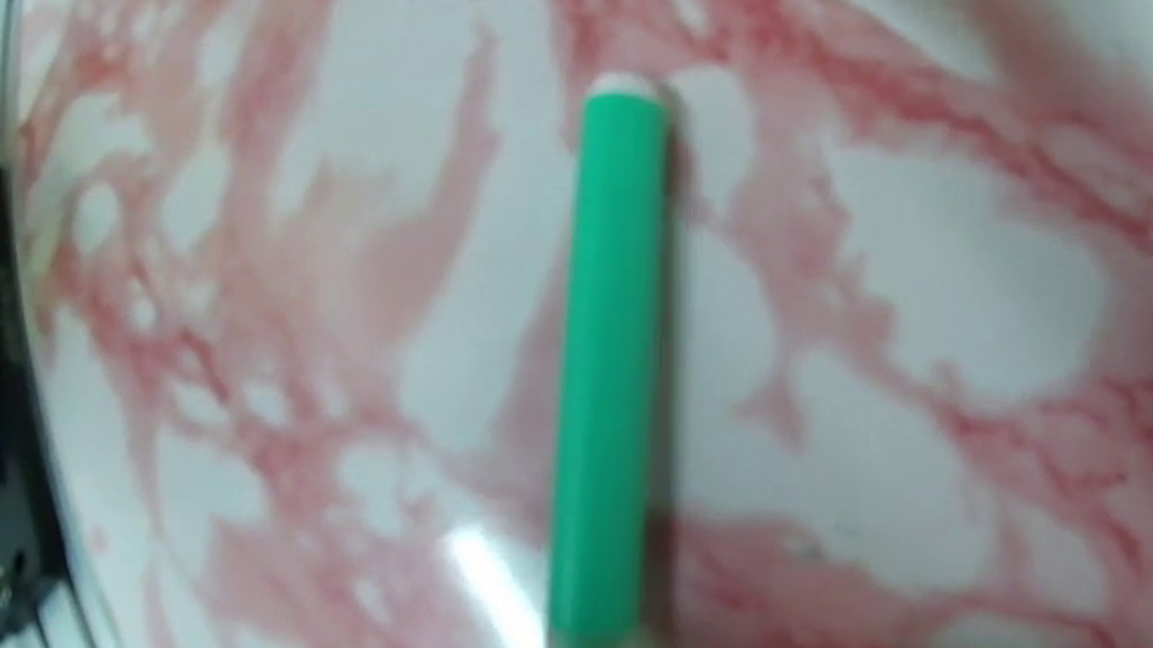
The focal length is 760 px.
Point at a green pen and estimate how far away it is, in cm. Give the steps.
Location: (619, 222)
Edge pixels: (558, 442), (650, 449)
Size in the image = √((650 - 558)² + (449 - 442)²) = 92 px
Real size ≈ 1.5 cm
Depth = focal length × real size / size in the image = 760 × 1.5 / 92 = 12.4 cm
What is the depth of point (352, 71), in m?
0.172
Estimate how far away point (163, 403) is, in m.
0.170
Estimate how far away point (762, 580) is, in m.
0.120
